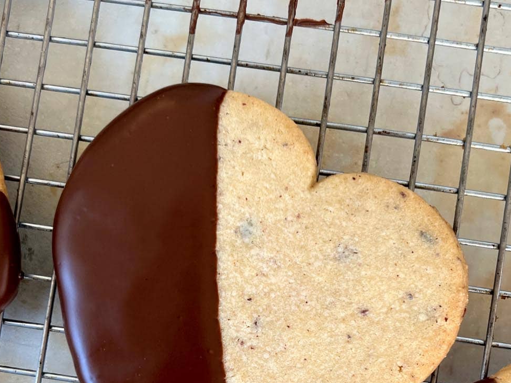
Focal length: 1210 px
**Question:** Guess how far the chocolate dipped cookie near column 241, row 279 is from the lens. Report lengths in centimetres. Format: JSON
**Answer:** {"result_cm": 22.4}

